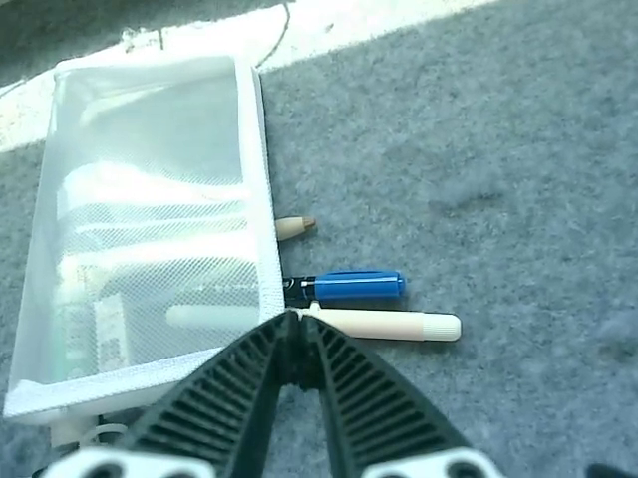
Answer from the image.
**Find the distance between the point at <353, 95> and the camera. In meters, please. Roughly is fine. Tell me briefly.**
Estimated at 0.26 metres.

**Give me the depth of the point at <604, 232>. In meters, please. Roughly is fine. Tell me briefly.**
I'd estimate 0.19 metres.

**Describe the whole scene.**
A white, see-through mesh pouch rests on a bluish-grey fuzzy surface, with pens sticking out from its right side, including one with a blue cap and a thick cream one. Bright light falls across the top left of the view. The black ribbed fingers of a gripper reach in from the bottom edge.

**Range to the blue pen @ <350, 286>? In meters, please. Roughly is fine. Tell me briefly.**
Somewhere near 0.20 metres.

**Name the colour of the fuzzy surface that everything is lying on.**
Bluish grey

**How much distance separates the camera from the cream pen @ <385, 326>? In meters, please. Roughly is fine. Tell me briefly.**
Looks like 0.19 metres.

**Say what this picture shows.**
A white mesh pouch lies on a grey, felt-like surface with a few pens partly underneath it, seen from above a black gripper.

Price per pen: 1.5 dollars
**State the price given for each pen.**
Each pen costs 1.5 dollars.

